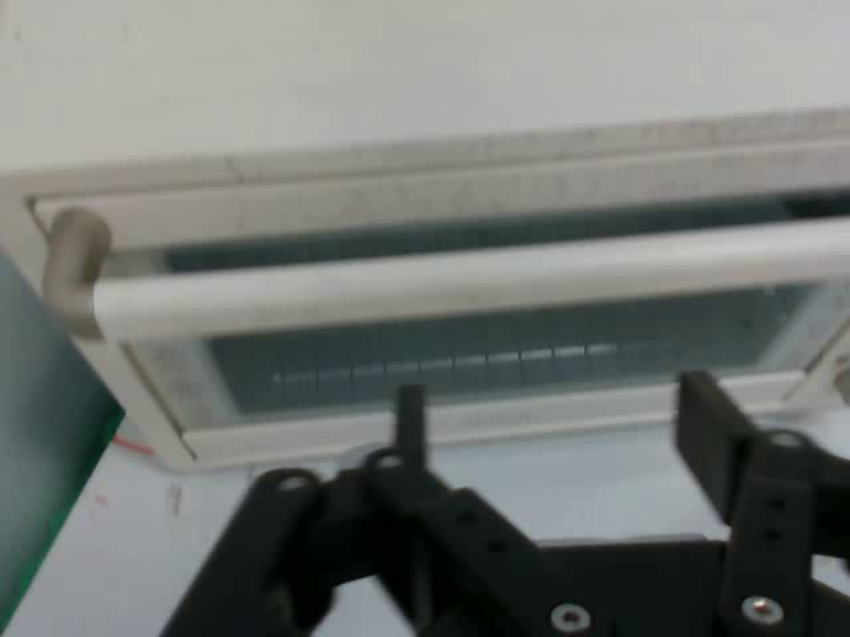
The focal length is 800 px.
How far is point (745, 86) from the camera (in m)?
0.308
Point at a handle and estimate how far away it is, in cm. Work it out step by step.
Position in the image: (466, 280)
Opposite edges: (45, 274), (792, 283)
Span in pixels = √((792 - 45)² + (283 - 274)²) = 747 px
Physical span ≈ 27.4 cm
Depth = focal length · physical span / span in pixels = 800 · 27.4 / 747 = 29.3 cm
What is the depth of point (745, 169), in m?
0.323
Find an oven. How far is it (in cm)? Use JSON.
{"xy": [399, 78], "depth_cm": 30.9}
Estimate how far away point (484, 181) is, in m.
0.312
